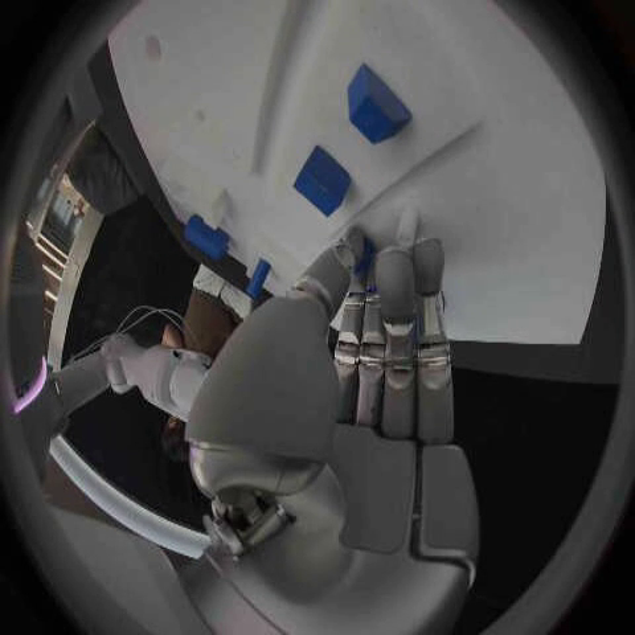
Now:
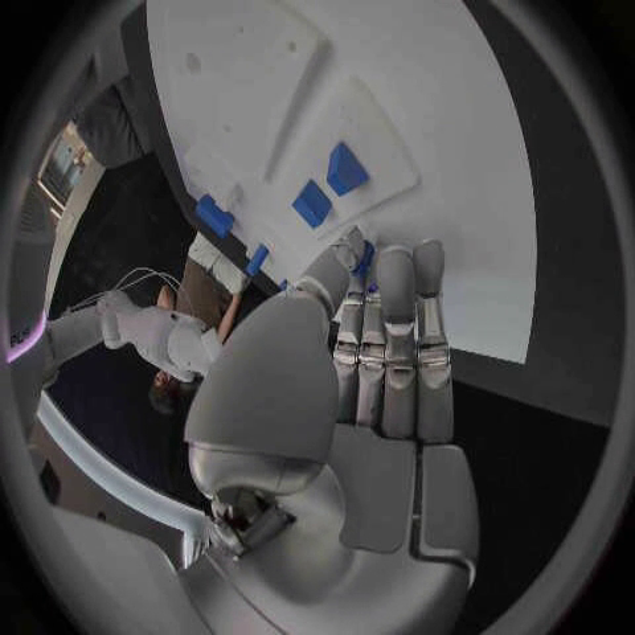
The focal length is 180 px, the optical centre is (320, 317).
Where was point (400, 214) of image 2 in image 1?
[448, 176]
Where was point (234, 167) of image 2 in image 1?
[216, 167]
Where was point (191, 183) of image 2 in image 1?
[175, 203]
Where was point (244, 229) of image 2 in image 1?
[240, 246]
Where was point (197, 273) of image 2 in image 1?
[204, 303]
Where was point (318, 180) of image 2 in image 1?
[328, 144]
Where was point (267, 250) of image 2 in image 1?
[269, 265]
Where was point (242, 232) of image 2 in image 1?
[239, 250]
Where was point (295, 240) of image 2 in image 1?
[301, 245]
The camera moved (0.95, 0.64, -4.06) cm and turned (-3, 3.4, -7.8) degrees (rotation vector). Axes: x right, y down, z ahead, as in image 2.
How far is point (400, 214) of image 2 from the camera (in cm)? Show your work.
Match in image 1: (448, 176)
Lens distortion: too large to triangulate
Estimated depth ~ 10.0 cm
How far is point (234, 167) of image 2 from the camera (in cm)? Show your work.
Match in image 1: (216, 167)
Lens distortion: too large to triangulate
Estimated depth ~ 13.6 cm
